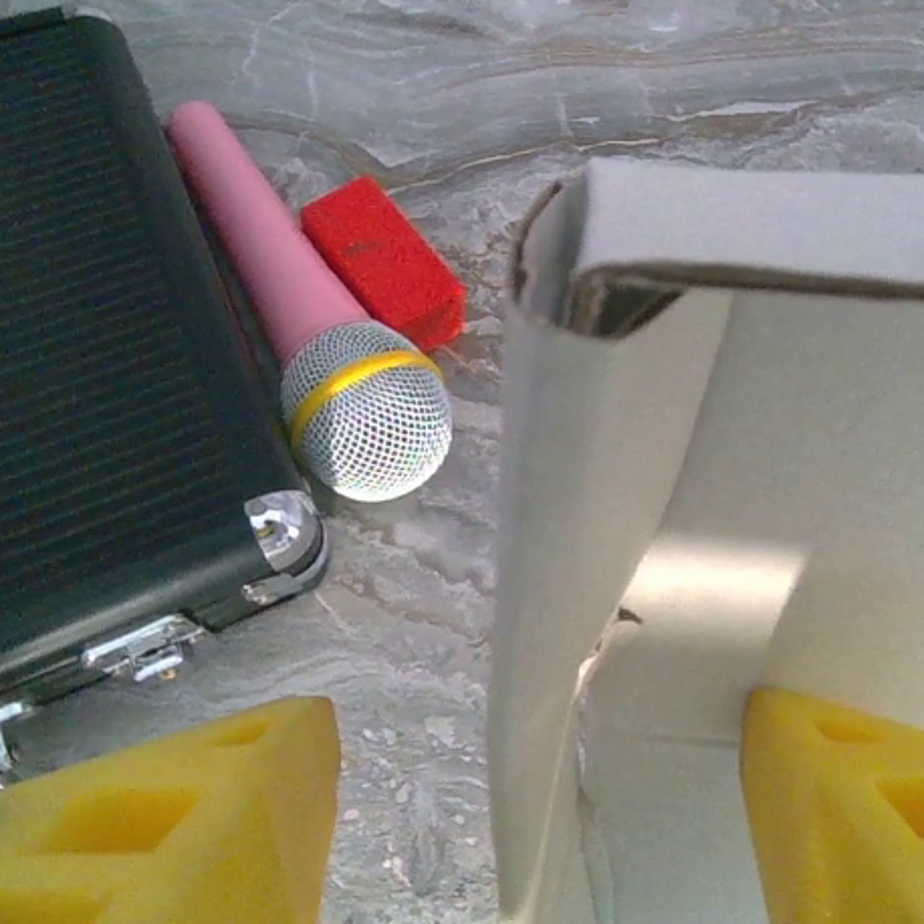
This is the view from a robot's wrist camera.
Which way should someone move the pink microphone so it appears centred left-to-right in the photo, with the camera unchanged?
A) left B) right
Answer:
B
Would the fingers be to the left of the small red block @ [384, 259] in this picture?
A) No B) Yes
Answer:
A
